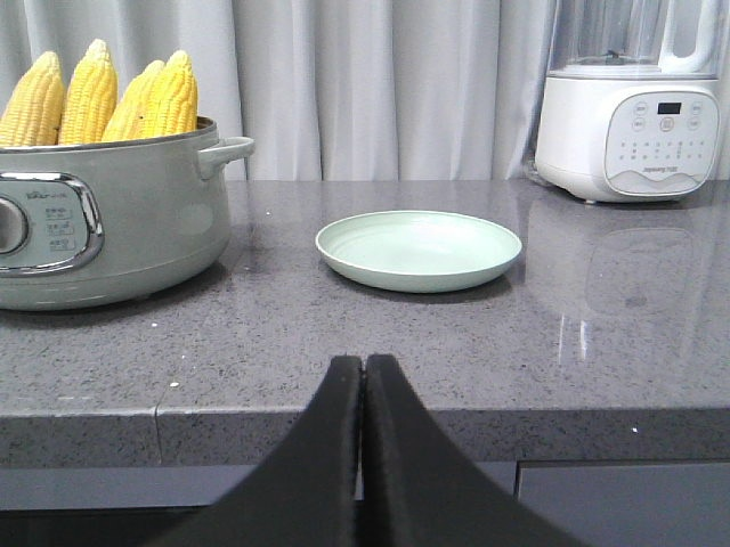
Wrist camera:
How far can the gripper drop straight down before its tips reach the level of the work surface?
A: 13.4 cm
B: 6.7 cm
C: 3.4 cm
A
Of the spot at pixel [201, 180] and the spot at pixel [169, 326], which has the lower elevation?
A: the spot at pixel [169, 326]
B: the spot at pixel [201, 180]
A
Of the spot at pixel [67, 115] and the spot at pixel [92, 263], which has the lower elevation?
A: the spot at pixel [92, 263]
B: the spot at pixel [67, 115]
A
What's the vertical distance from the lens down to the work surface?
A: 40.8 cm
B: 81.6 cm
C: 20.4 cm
C
